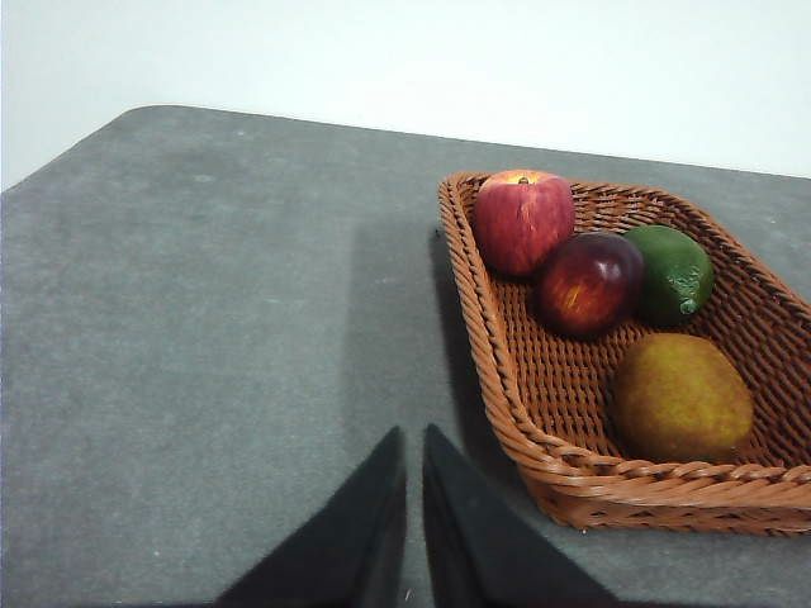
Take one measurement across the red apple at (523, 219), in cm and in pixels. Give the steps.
Physical size ≈ 7.3 cm
Edge pixels: (523, 170), (523, 275)
Apparent size = 275 - 170 = 105 px
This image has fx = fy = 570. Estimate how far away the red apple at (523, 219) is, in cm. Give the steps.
Distance from the camera = focal length · physical size / apparent size = 570 · 7.3 / 105 = 39.6 cm
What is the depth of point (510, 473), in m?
0.269
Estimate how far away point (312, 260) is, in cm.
41.9
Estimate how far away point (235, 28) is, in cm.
64.7
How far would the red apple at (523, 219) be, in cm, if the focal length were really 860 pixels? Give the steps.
Distance from the camera = focal length · physical size / apparent size = 860 · 7.3 / 105 = 59.8 cm
